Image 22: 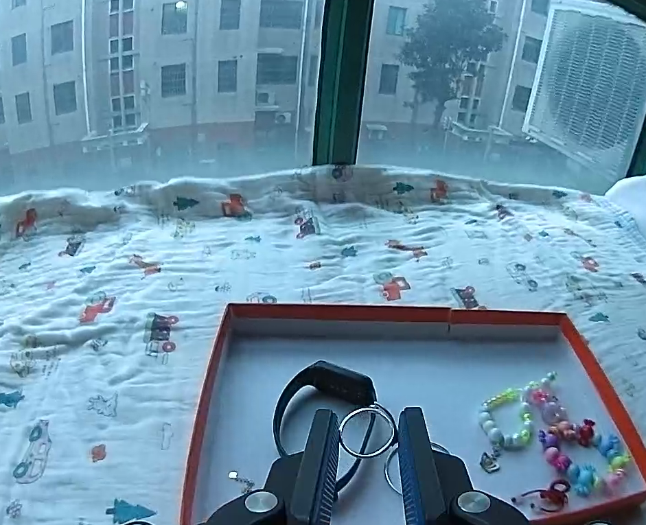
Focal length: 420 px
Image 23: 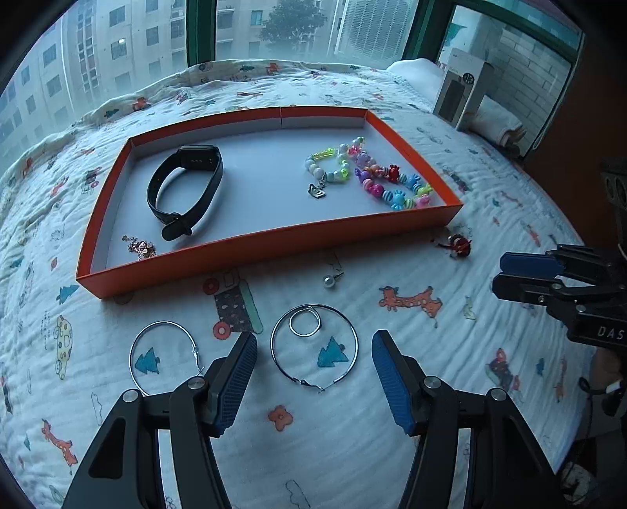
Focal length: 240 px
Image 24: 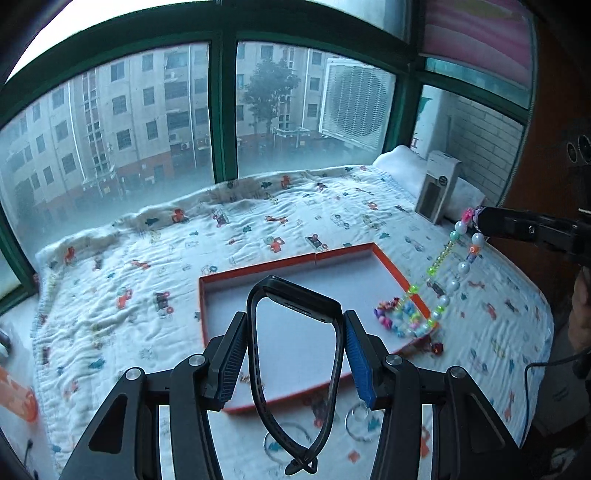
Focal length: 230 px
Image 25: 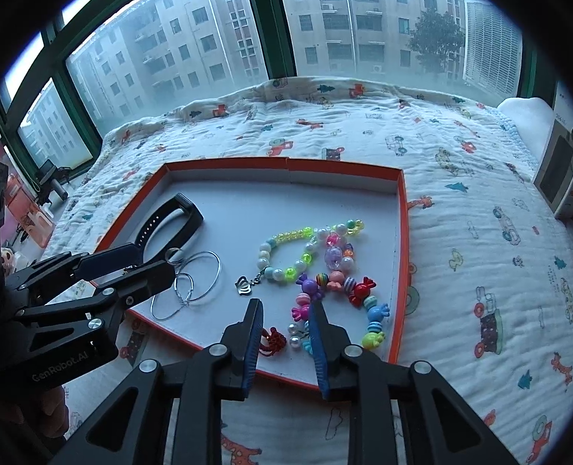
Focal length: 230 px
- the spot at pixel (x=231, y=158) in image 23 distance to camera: 211 mm
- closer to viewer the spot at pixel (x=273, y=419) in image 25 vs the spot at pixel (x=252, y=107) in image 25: the spot at pixel (x=273, y=419) in image 25
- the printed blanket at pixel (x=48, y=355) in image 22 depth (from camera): 309 mm
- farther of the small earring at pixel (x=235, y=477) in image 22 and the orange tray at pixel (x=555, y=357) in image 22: the orange tray
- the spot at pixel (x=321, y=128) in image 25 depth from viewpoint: 319 mm
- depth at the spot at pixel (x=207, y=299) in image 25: 174 mm
